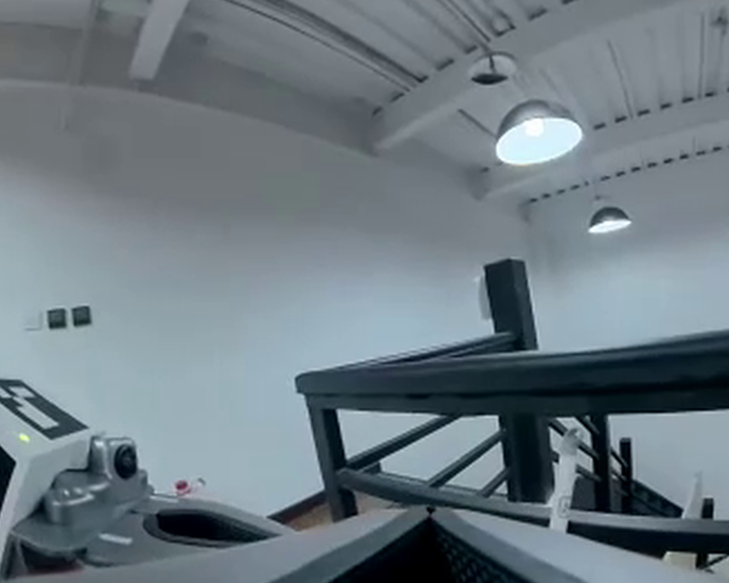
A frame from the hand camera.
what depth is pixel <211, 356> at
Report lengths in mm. 1815
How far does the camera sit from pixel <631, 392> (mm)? 262
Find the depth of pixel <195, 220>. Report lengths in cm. 191.0
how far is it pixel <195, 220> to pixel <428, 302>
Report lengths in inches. 78.9
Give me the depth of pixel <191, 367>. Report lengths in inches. 68.3
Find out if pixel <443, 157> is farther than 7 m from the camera no
